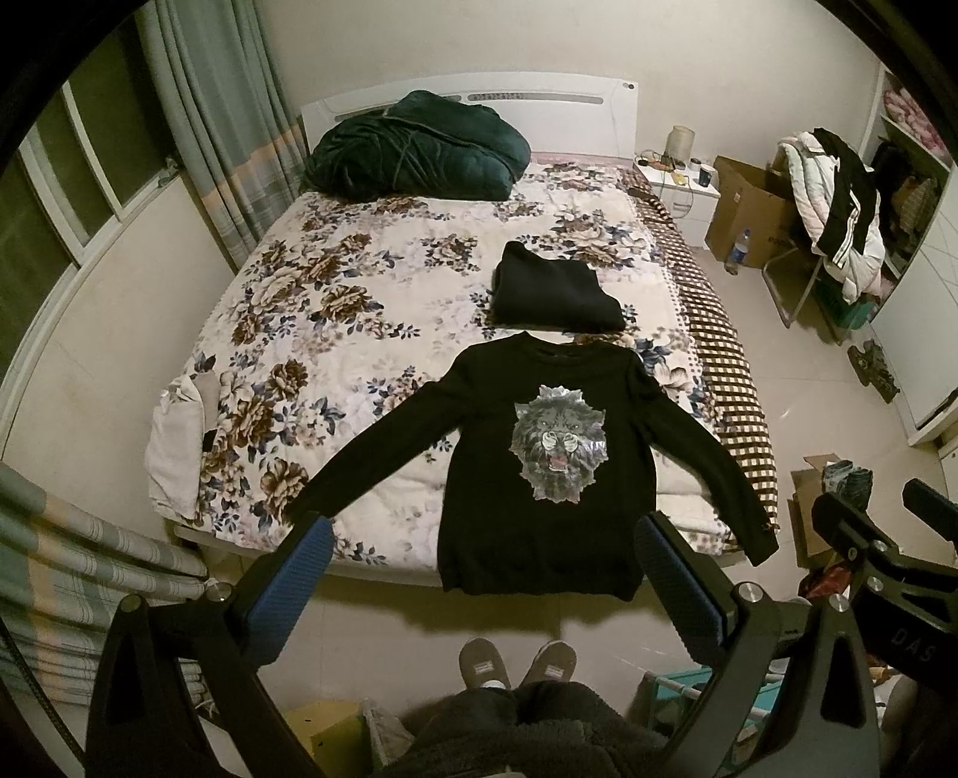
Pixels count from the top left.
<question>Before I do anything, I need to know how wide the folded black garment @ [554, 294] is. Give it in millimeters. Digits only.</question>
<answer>313</answer>
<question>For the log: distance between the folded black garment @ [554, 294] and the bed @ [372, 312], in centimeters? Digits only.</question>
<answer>52.0</answer>
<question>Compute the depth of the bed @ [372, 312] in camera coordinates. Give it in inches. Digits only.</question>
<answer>39.9</answer>
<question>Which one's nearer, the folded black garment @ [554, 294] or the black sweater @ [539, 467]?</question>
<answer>black sweater</answer>
